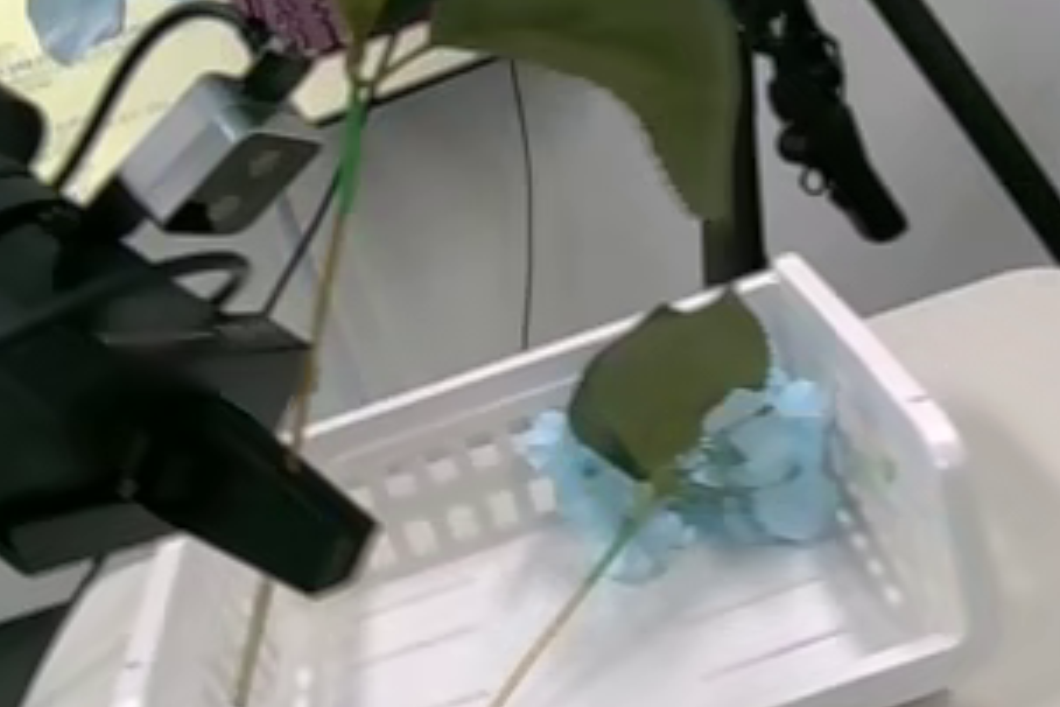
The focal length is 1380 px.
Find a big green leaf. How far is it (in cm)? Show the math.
Pixel: (652, 393)
Opposite edges: (627, 333), (705, 419)
Apparent size = sqrt((705 - 627)^2 + (419 - 333)^2) = 116 px
True size: about 5.7 cm
Distance from the camera = focal length * true size / apparent size = 1380 * 5.7 / 116 = 67.8 cm
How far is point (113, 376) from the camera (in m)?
0.355
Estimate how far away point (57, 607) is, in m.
2.329
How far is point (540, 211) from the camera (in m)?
2.170
